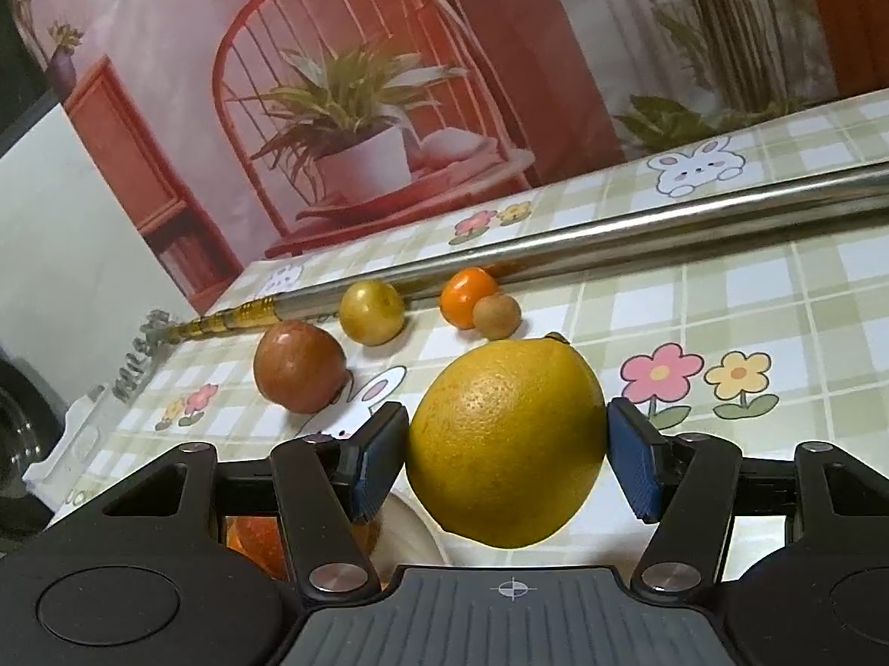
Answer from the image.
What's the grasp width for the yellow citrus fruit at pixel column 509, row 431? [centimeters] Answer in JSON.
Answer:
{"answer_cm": 4.4}
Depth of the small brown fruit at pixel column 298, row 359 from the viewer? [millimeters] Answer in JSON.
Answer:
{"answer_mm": 342}
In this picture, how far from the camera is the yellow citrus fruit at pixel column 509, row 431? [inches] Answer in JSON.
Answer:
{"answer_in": 4.6}
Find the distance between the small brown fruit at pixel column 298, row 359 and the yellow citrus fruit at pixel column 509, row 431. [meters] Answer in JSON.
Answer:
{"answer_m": 0.263}
